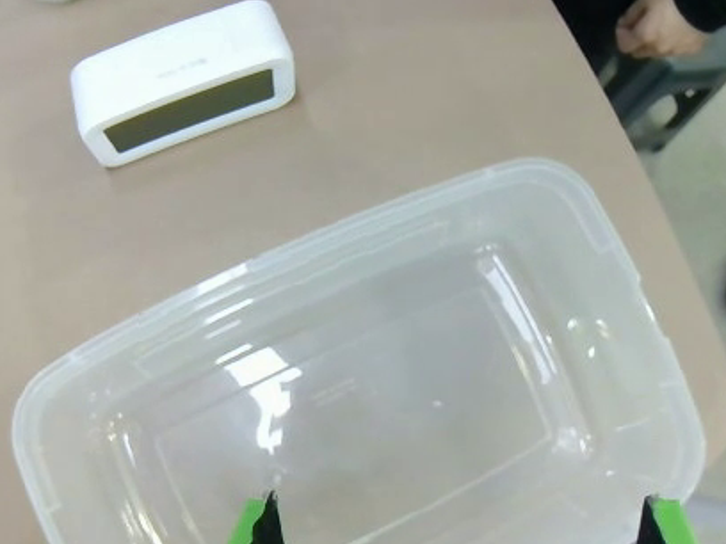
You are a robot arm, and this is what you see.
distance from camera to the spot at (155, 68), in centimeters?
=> 35 centimeters
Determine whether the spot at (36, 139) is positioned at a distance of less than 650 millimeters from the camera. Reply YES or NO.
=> YES
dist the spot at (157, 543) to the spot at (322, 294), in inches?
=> 7 inches
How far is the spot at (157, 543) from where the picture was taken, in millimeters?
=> 364 millimeters
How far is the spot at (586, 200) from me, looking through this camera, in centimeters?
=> 32 centimeters
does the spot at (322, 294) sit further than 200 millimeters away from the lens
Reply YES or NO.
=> YES
